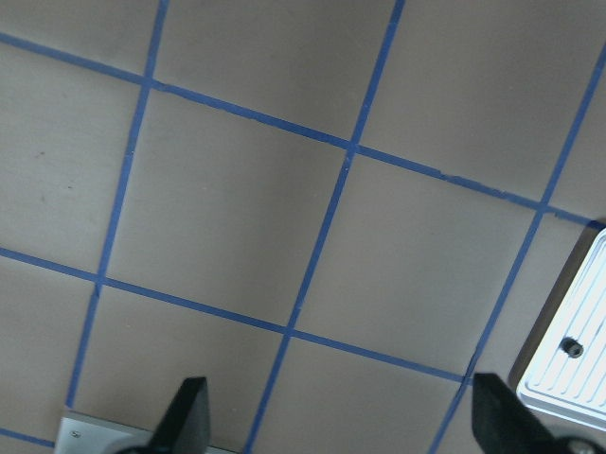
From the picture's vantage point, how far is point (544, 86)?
49.1 centimetres

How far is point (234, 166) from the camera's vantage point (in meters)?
0.506

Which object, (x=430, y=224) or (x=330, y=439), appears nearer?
(x=430, y=224)

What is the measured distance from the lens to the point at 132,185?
50.9cm

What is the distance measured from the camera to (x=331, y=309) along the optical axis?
54.9cm

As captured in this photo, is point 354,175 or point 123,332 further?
point 123,332

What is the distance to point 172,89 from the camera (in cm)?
48.6

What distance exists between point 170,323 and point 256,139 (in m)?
0.251

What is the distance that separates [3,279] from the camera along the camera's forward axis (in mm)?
533

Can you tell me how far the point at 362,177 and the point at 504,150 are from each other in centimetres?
16.6

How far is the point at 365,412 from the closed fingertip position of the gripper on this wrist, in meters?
0.468

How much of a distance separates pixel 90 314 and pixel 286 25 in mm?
414

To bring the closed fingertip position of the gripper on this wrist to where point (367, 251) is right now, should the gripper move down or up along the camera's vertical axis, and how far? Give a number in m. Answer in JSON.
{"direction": "up", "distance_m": 0.028}

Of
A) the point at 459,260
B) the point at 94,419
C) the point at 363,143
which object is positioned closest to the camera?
the point at 363,143

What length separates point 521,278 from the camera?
544 millimetres

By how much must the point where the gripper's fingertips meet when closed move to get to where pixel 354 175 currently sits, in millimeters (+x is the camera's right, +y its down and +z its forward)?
(46, -118, 351)

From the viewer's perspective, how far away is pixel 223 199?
1.689 feet

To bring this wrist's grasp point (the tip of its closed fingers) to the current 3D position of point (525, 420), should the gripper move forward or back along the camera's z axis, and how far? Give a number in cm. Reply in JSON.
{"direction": "back", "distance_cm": 4.6}

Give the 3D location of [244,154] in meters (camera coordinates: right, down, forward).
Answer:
(-0.069, -0.083, 0.503)

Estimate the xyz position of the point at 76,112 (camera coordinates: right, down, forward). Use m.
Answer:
(-0.255, -0.128, 0.489)

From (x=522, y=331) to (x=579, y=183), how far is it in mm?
195

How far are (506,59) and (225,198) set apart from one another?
0.349 m

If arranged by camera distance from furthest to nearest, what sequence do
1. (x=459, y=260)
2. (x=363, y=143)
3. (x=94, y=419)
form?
(x=94, y=419), (x=459, y=260), (x=363, y=143)

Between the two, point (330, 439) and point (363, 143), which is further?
point (330, 439)

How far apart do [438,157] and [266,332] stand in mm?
298

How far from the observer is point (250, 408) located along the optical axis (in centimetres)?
57.9

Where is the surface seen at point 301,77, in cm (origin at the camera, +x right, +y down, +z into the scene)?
(-0.4, -16.5, 48.5)
